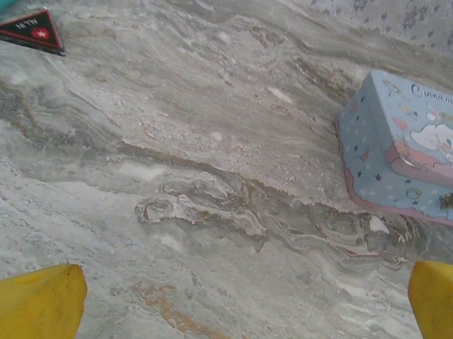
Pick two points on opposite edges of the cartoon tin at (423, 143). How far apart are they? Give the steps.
Physical size ~ 14.4 cm
Opposite edges: (408, 215), (435, 89)
Size in pixels = sqrt((435 - 408)**2 + (215 - 89)**2) = 129 px
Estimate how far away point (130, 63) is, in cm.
33.0
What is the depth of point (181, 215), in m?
0.252
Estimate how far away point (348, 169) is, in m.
0.336
